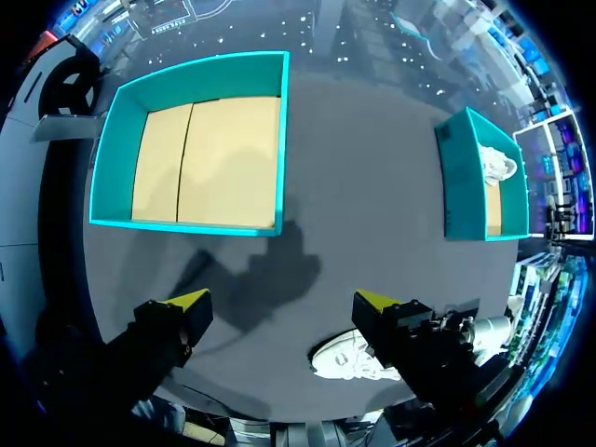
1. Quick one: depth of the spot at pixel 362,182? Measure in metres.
The camera sees the spot at pixel 362,182 at a depth of 0.380 metres.
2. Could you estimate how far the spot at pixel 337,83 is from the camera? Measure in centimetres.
The spot at pixel 337,83 sits 37.5 centimetres from the camera.
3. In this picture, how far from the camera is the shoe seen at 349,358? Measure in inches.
The shoe seen at 349,358 appears at a camera distance of 12.4 inches.
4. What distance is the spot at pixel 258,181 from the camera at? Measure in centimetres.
The estimated depth of the spot at pixel 258,181 from the camera is 36.9 centimetres.
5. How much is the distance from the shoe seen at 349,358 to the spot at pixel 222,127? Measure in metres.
The real-world distance between the shoe seen at 349,358 and the spot at pixel 222,127 is approximately 0.546 metres.
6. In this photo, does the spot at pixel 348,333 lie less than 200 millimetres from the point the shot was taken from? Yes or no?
No.
